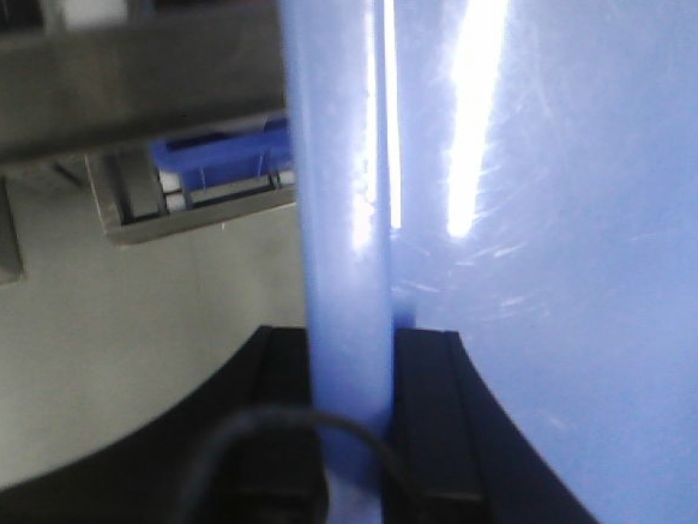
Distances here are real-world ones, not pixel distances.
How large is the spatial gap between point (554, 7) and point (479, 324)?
0.084 meters

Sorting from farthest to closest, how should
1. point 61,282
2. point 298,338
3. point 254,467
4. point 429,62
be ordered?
point 61,282, point 429,62, point 298,338, point 254,467

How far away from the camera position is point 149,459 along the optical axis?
0.070 m

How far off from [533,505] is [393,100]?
92mm

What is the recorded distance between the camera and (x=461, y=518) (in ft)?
0.232

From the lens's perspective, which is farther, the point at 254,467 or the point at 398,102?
the point at 398,102

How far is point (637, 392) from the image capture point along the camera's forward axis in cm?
19.2

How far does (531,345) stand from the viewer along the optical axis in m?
0.175

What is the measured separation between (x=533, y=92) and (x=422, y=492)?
10.8cm

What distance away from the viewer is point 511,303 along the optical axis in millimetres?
167

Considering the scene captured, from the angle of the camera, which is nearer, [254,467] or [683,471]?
[254,467]

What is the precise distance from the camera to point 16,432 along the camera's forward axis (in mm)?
989

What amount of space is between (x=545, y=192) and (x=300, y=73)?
9.4 cm

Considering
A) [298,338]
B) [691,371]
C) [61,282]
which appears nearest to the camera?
[298,338]

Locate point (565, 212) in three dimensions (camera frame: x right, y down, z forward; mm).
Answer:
(59, -13, 162)

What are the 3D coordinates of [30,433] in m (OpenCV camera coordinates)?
(-0.527, 0.284, 0.997)

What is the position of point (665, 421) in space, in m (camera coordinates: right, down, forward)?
(0.104, 0.052, 0.199)

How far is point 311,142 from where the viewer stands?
8.9 centimetres

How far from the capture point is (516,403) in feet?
0.602

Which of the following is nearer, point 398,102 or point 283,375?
point 283,375

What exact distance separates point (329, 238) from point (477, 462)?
3.9 centimetres

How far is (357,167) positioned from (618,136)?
0.100 m

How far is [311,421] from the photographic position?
0.090 m
